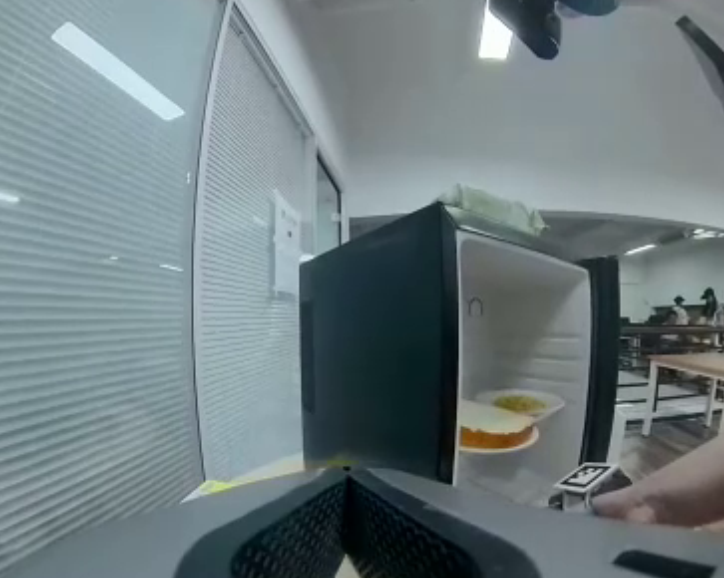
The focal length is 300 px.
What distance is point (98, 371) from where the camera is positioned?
480 millimetres

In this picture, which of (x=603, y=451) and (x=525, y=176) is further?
(x=525, y=176)

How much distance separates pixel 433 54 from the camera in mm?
2501

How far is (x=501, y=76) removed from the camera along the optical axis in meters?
2.736

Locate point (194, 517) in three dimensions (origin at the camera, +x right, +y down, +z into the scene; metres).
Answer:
(-0.044, 0.061, 0.060)

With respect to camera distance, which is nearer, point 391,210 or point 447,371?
point 447,371

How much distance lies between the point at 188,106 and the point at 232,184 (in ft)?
1.023

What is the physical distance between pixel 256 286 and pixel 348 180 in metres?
2.107

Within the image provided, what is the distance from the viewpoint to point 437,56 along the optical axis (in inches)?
99.22

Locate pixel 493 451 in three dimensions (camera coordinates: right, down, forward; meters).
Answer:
(0.147, 0.174, 0.289)

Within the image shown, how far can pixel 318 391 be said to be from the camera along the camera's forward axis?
46.1 centimetres

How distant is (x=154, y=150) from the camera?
659 millimetres

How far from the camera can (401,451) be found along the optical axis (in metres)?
0.282

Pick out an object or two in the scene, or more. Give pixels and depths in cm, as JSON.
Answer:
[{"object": "fridge", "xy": [393, 367], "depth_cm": 30.4}]

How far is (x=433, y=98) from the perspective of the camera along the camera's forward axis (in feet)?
9.485

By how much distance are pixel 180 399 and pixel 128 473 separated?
9.49 inches

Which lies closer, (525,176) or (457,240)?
(457,240)

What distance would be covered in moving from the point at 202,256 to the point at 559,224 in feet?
12.314
